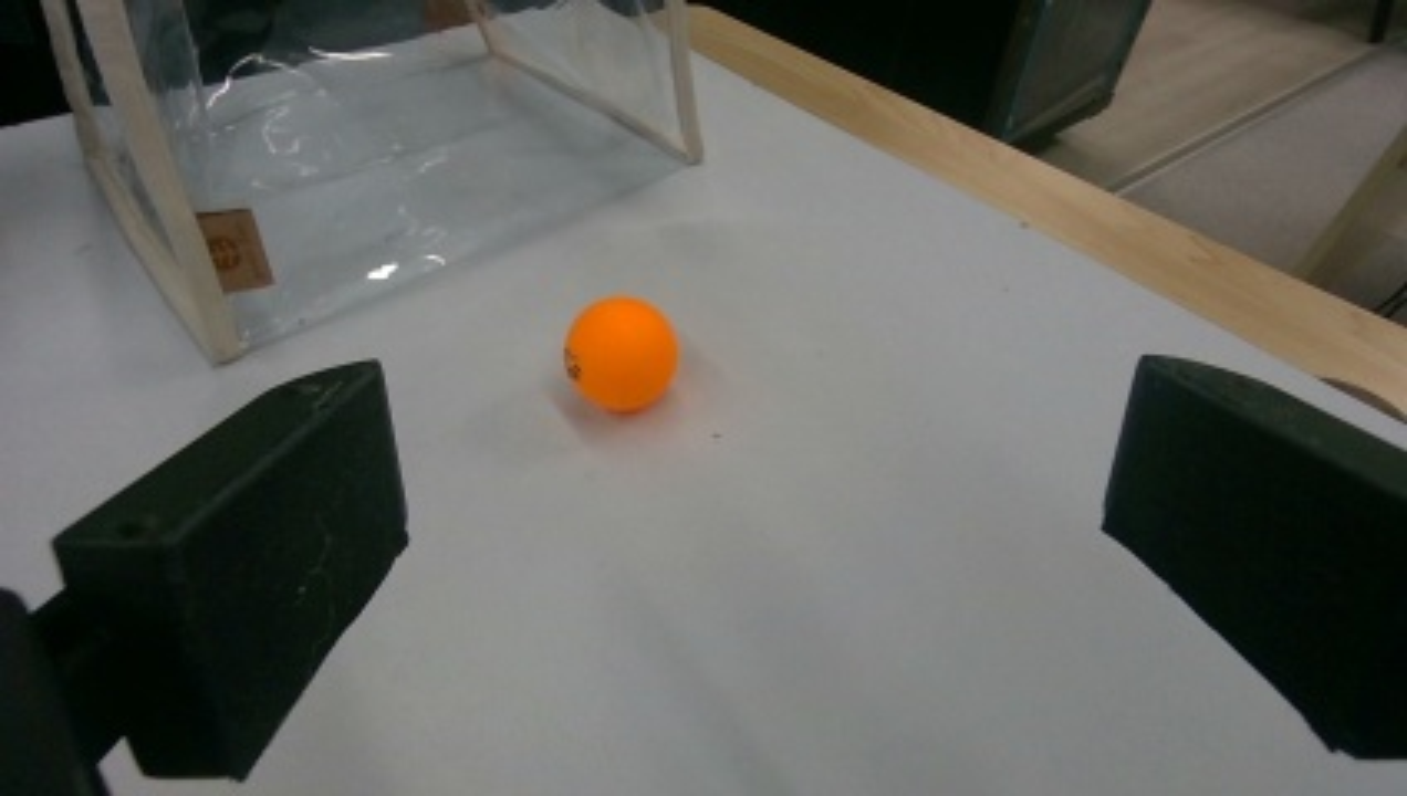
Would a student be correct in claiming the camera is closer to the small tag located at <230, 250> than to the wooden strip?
yes
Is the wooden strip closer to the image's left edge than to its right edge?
no
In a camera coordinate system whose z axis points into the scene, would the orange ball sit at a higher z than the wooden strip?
no
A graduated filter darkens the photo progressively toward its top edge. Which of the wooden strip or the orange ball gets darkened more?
the wooden strip
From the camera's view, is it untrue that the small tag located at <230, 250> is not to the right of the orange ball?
no
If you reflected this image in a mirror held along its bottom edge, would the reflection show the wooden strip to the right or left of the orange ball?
right
